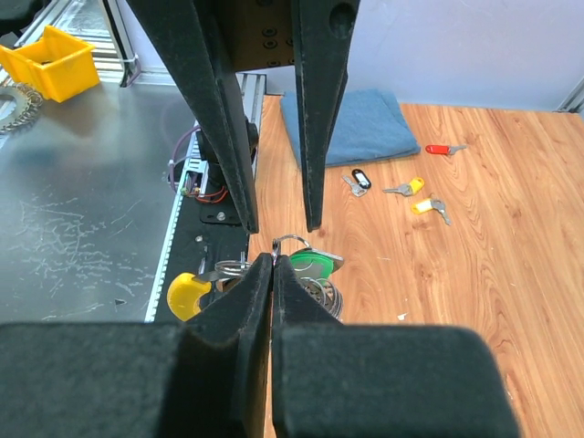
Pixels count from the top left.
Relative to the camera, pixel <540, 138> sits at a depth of 74.0 centimetres.
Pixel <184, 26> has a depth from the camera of 10.5 centimetres.
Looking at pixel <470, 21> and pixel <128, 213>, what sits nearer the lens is pixel <128, 213>.
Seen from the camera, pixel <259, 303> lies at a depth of 9.2 centimetres.
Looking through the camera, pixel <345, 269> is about 54.3 centimetres away.
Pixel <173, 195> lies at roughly 60.4 centimetres from the camera.
